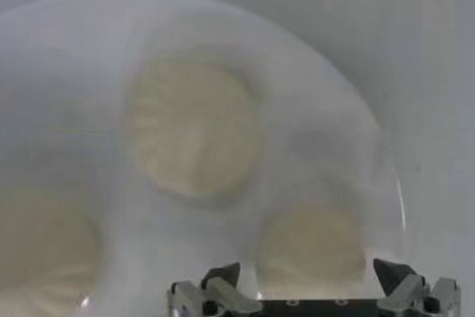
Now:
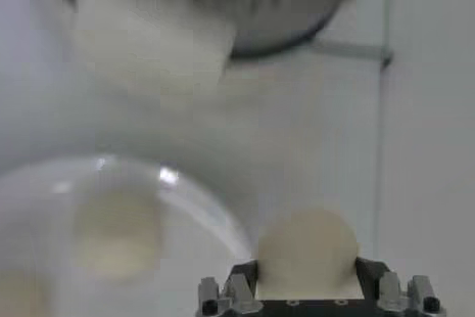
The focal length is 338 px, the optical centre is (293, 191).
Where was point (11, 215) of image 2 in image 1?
[19, 95]
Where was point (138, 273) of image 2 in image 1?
[226, 194]
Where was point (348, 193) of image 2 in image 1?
out of view
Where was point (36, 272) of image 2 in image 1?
[74, 193]
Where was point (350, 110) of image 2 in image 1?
out of view
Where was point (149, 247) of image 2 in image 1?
[239, 154]
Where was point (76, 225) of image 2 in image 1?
[125, 117]
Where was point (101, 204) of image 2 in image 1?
[160, 80]
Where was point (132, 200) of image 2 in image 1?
[207, 75]
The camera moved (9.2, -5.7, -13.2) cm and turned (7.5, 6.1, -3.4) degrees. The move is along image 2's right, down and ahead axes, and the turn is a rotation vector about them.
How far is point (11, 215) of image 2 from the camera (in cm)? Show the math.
Match in image 1: (19, 95)
Lens distortion: small
Without the rotation = (19, 95) rotated by (-7.5, -6.1, 3.4) degrees = (-30, 116)
Disparity in y = 116 − 215 = -99 px
Pixels from centre = 116 − 191 = -75 px
Depth = (focal length × move down − pixels from centre × move ahead) ÷ disparity = (338 × (-5.7) − (-75) × (-13.2)) ÷ (-99) = (-1926.6 − 990) ÷ (-99) = -2916.6 ÷ (-99) = 29.5 cm
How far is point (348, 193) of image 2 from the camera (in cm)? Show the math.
Match in image 1: out of view, so can't triangulate
Depth by eye ≈ 47.7 cm
